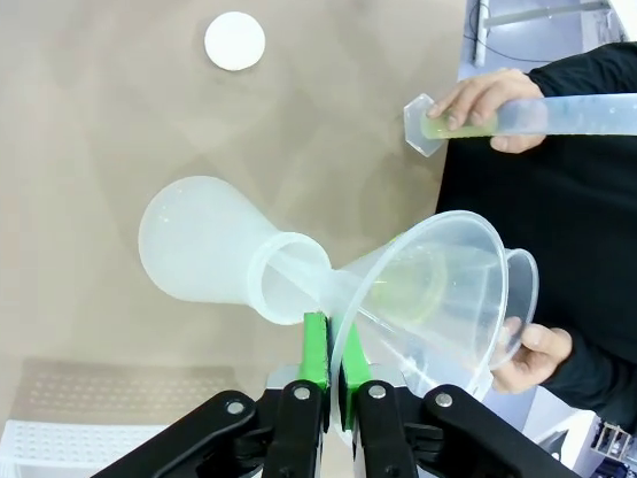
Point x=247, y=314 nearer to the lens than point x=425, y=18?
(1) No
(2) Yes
(2)
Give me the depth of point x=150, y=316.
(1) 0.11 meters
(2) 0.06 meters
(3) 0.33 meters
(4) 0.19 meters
(3)
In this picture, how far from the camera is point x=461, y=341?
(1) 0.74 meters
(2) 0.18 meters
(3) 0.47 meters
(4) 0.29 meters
(2)
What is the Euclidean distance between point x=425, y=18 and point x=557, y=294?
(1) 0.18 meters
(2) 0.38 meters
(2)
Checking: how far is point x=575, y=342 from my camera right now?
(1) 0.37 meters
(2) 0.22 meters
(1)
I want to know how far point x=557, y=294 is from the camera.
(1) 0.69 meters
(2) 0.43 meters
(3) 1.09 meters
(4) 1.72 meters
(2)
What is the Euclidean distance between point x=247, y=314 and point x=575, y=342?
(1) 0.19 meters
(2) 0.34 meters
(2)
